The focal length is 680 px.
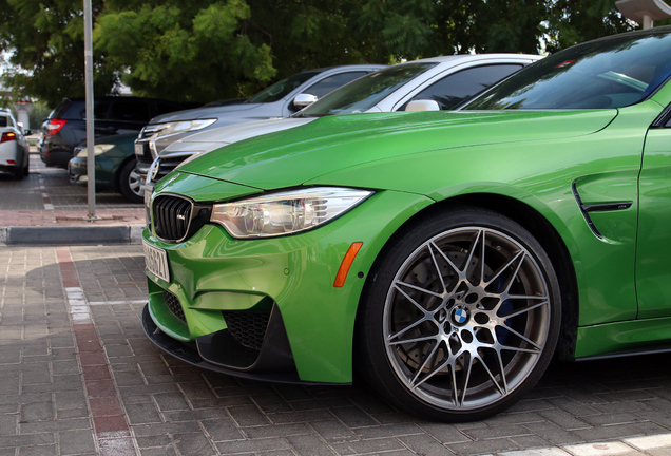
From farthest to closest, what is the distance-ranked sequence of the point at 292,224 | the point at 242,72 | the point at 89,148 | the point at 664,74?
1. the point at 242,72
2. the point at 89,148
3. the point at 664,74
4. the point at 292,224

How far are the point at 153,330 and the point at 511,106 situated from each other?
210 centimetres

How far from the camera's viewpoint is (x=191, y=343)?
9.20 ft

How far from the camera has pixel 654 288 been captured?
111 inches

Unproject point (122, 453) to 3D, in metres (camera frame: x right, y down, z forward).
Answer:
(-0.77, 0.82, 2.48)

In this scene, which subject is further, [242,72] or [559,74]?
[242,72]

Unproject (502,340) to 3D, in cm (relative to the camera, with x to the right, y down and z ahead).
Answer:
(71, 48, 291)

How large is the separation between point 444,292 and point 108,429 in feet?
4.69

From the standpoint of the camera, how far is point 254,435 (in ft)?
8.66

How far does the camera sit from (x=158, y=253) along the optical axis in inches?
120

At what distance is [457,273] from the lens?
2697 mm

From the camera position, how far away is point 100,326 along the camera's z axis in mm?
4188

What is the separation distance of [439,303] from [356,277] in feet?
1.31

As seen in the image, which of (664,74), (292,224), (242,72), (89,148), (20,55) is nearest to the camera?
(292,224)

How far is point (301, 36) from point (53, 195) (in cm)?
540

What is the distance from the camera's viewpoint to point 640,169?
2.79m

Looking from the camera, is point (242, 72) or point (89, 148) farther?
point (242, 72)

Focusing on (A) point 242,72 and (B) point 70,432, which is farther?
(A) point 242,72

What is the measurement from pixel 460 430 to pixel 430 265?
663 millimetres

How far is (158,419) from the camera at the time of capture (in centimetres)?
279

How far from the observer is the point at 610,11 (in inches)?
388

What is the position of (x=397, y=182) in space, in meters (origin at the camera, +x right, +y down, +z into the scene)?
(0.23, -0.17, 2.58)

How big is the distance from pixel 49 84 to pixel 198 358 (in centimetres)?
1742
